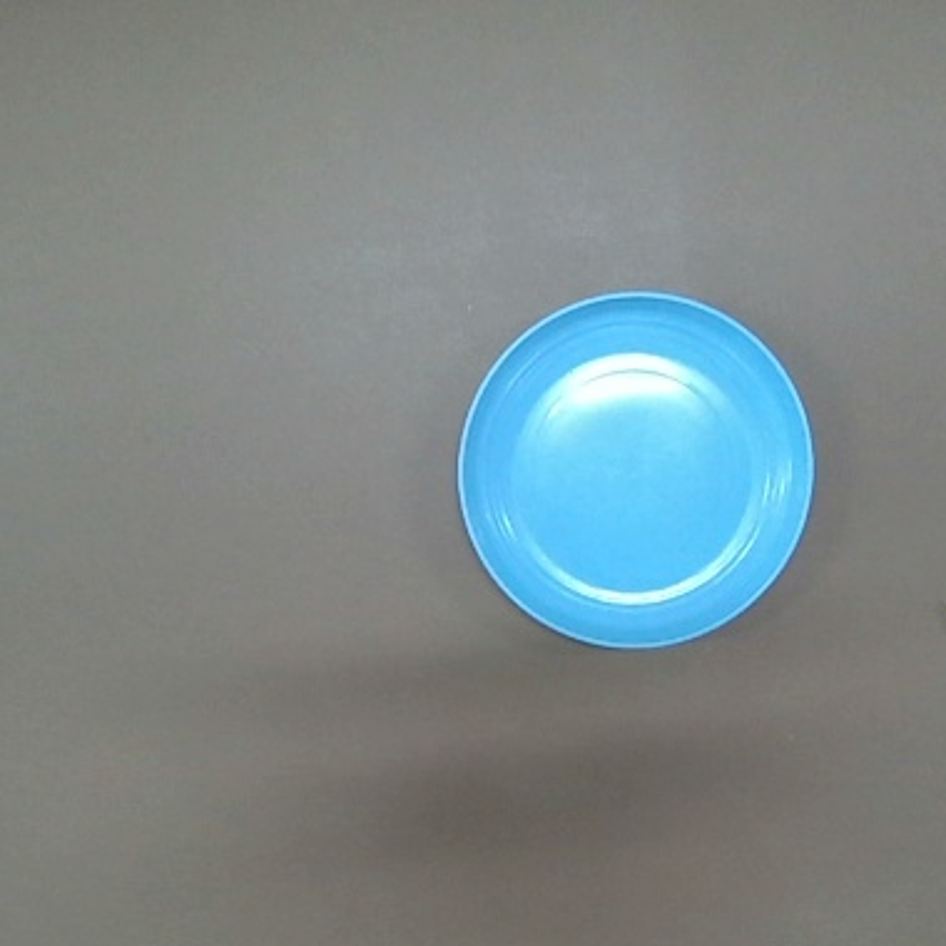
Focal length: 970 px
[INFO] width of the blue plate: 20.0 centimetres
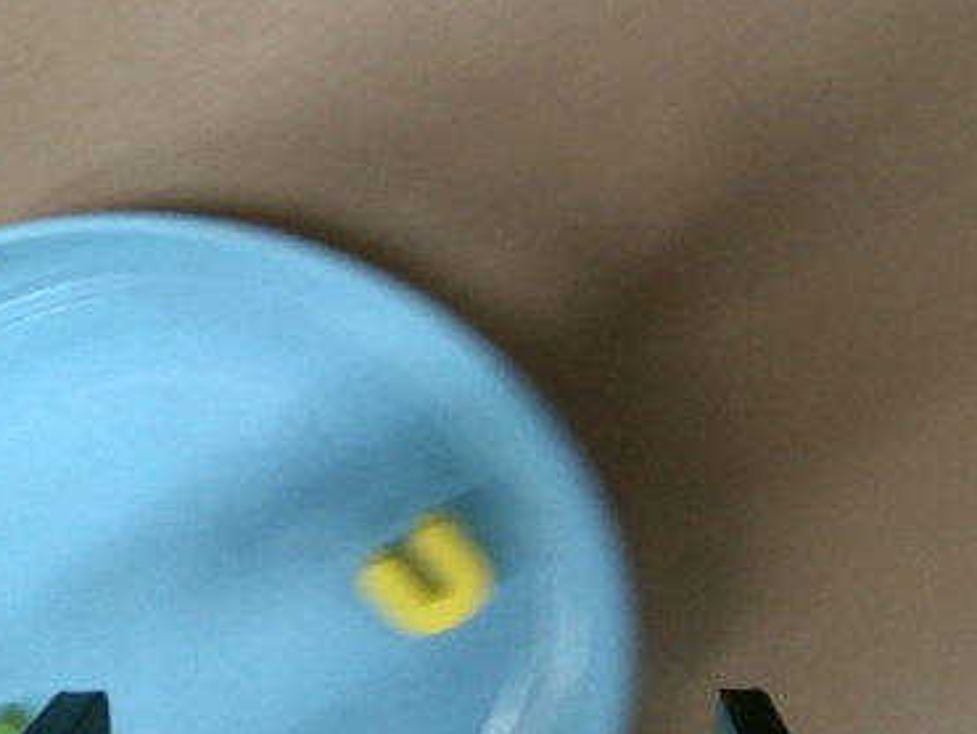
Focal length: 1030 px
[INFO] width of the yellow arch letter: 2.8 centimetres
